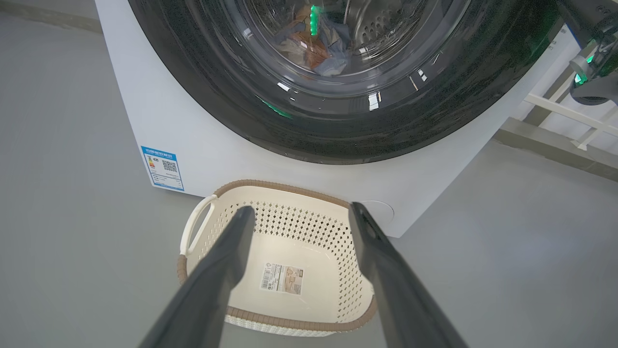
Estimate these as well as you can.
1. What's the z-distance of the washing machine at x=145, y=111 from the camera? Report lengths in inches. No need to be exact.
15 inches
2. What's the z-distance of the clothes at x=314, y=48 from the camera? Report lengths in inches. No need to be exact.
16 inches
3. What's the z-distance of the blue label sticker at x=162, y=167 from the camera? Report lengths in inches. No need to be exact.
19 inches
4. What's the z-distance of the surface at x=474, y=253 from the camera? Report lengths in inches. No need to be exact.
24 inches
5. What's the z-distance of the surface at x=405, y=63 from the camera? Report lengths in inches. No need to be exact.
13 inches
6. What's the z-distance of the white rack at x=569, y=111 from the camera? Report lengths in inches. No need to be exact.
45 inches
